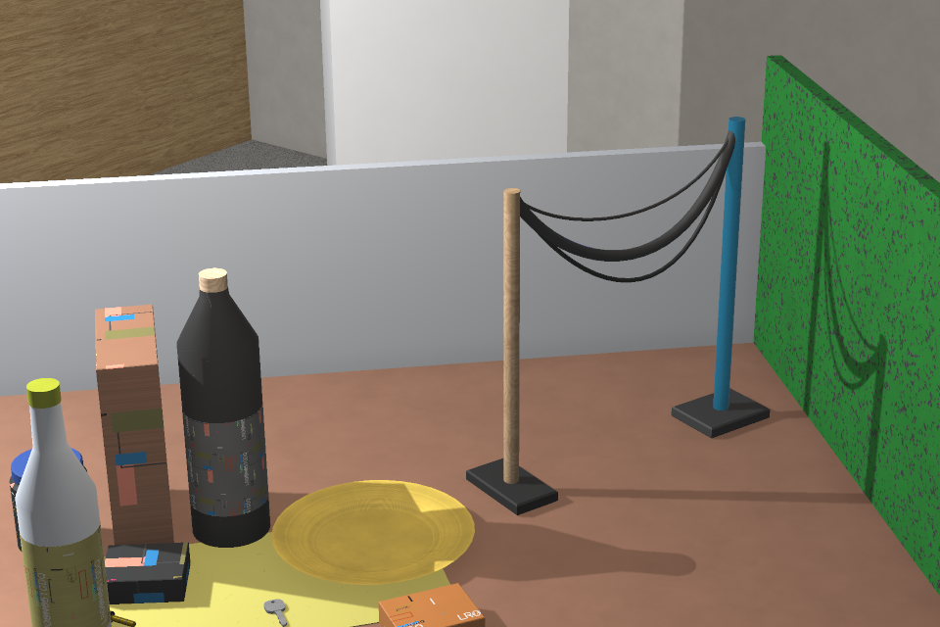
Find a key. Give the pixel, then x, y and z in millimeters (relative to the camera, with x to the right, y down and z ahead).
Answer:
(276,608), at (-201, 307, 1761)

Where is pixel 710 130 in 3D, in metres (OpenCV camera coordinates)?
(0.661, -0.502, 4.650)

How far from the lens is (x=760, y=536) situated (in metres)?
1.895

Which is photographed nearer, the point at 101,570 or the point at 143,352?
the point at 101,570

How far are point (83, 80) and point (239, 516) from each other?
3559 millimetres

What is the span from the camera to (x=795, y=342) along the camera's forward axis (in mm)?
2192

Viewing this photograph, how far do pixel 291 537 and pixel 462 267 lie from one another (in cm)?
53.0

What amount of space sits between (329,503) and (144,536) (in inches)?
8.73

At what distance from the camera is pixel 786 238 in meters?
2.199

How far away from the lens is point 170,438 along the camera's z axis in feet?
6.966

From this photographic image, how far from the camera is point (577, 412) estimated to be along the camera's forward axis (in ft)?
7.148

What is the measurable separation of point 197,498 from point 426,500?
264mm

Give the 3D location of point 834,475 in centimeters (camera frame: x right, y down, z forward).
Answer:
(43.6, 19.4, 202.2)

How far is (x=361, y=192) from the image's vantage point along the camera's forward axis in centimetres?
220.0

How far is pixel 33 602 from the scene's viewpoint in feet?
5.368

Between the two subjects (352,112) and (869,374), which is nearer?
(869,374)

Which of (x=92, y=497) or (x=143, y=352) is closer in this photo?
(x=92, y=497)

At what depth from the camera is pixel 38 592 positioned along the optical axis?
1624 mm
